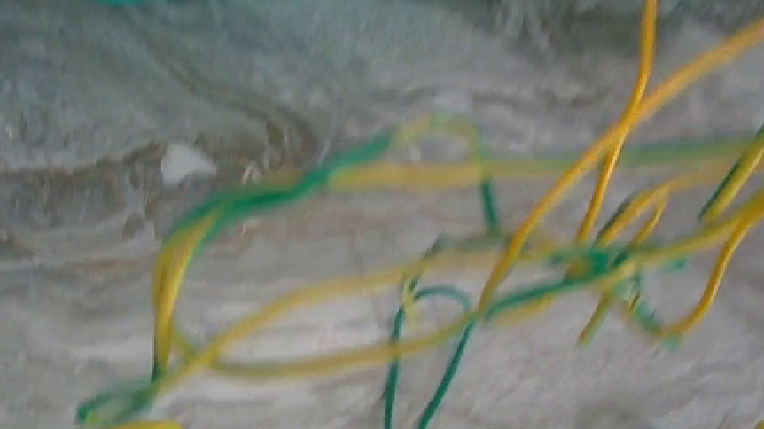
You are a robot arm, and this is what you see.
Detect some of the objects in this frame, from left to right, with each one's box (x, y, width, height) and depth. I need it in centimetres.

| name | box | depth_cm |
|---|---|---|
| green wire | [76, 379, 84, 50] | 24.5 |
| green wire | [165, 133, 229, 112] | 29.0 |

